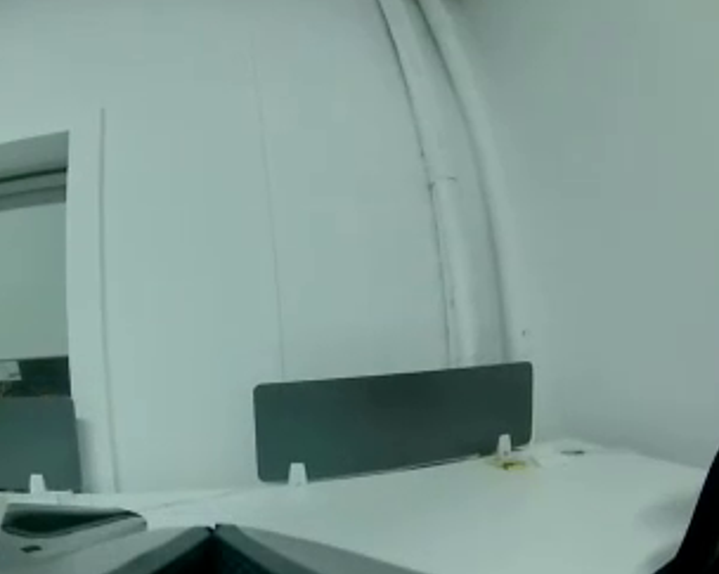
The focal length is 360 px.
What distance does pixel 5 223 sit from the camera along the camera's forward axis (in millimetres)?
799

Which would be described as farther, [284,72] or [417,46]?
[417,46]

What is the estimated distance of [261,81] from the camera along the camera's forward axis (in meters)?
1.08

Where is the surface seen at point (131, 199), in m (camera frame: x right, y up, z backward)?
(-0.588, 0.264, -0.840)

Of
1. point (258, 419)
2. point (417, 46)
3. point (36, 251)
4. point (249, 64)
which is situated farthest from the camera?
point (417, 46)

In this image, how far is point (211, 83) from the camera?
1011mm

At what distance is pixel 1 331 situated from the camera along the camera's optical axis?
2.395ft

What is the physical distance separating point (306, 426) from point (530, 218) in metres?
0.96

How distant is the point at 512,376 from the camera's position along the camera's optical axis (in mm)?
1027

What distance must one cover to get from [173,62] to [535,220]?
4.048ft

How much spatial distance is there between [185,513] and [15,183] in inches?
46.46

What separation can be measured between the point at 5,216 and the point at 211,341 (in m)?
0.85

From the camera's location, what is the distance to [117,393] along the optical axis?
2.368 feet

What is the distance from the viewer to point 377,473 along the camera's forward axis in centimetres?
83.7

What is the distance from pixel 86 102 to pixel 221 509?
120.2 cm

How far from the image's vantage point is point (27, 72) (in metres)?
0.79

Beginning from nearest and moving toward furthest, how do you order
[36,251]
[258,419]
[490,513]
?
[490,513]
[258,419]
[36,251]

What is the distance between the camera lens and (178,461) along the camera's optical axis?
0.75 m

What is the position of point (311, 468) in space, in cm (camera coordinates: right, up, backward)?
(-9.1, -42.0, -77.4)

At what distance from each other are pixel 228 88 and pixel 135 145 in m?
0.34

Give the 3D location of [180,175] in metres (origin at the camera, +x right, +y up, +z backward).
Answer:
(-0.467, 0.327, -0.909)

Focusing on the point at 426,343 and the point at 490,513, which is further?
the point at 426,343
